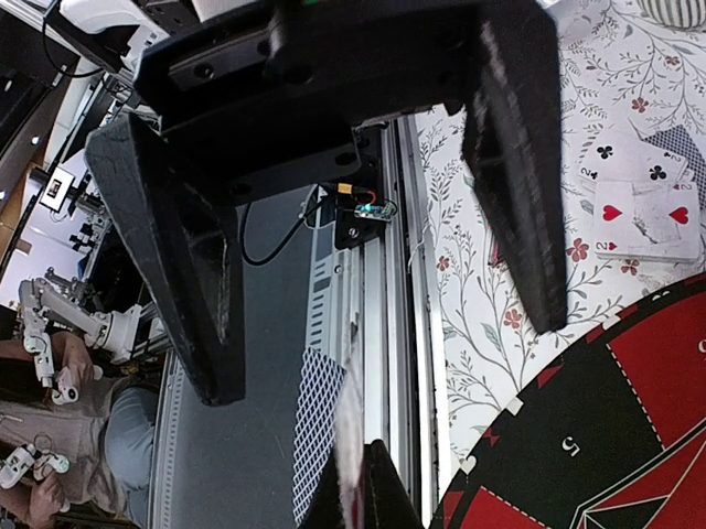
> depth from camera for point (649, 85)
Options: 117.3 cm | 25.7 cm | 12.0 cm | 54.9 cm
25.7 cm
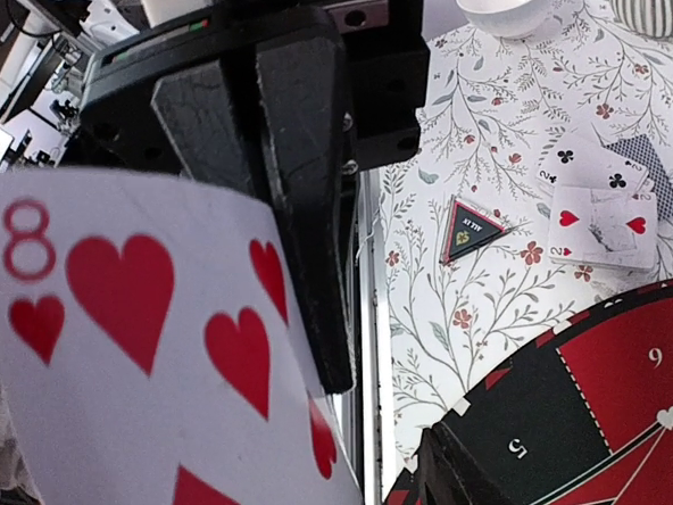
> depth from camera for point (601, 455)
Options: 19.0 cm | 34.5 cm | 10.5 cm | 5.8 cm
19.0 cm
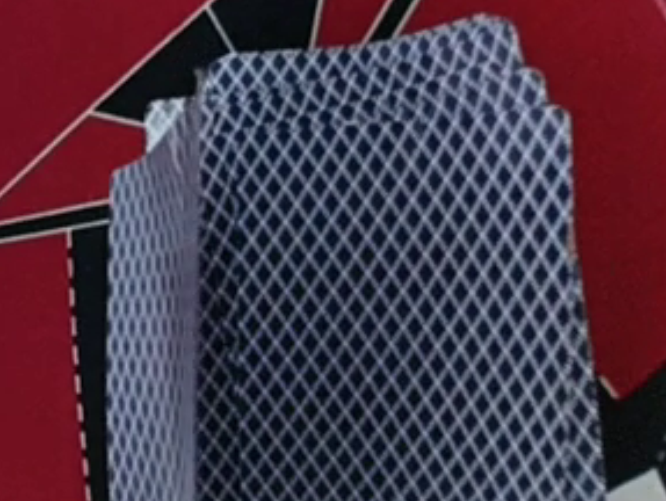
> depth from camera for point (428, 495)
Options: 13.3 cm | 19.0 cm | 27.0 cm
13.3 cm
